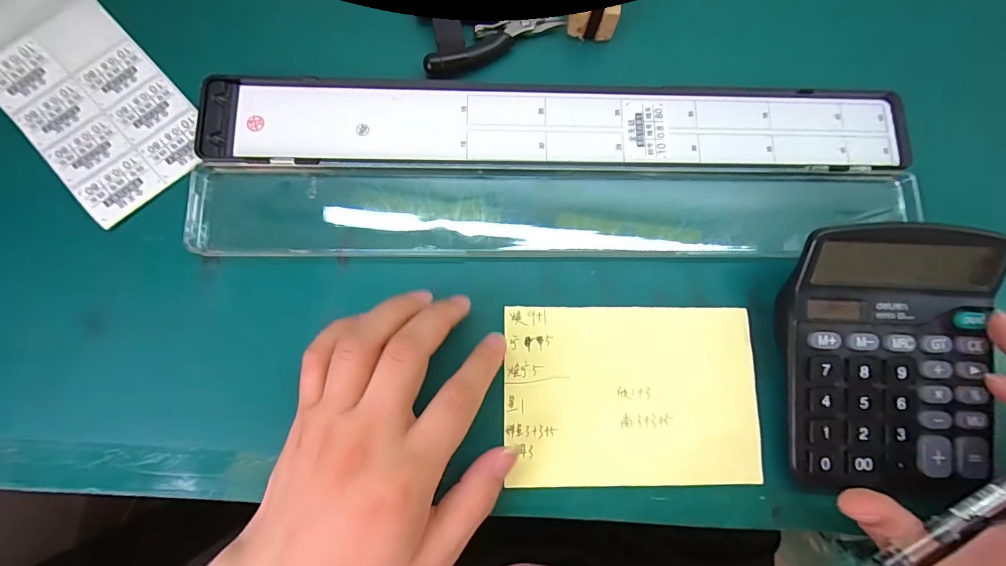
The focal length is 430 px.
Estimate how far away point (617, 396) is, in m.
0.248
